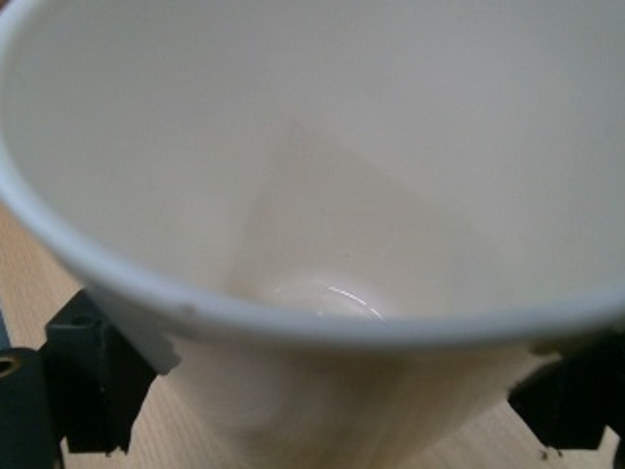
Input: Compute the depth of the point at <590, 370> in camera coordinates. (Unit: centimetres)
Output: 7.2
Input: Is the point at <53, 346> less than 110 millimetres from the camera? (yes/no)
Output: yes
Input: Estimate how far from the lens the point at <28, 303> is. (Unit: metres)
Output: 0.171
